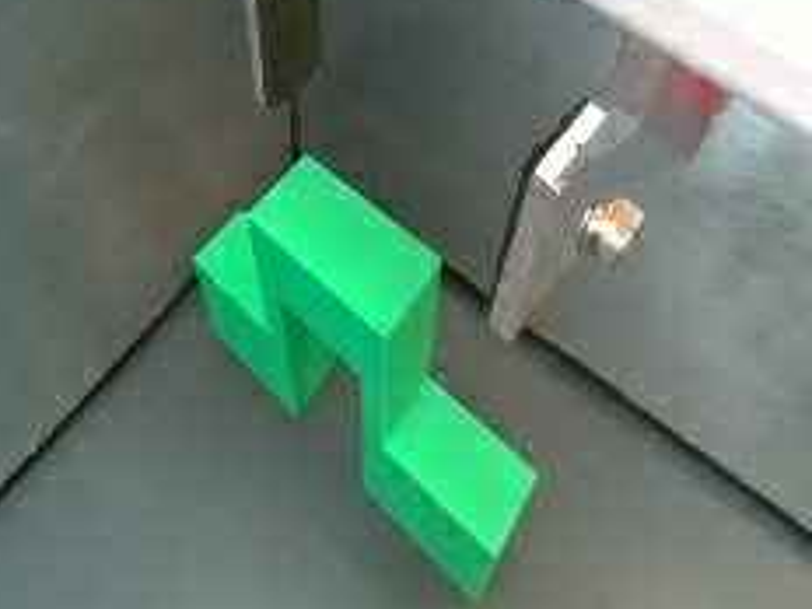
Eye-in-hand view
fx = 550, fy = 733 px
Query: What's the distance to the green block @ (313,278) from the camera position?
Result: Depth: 178 mm.
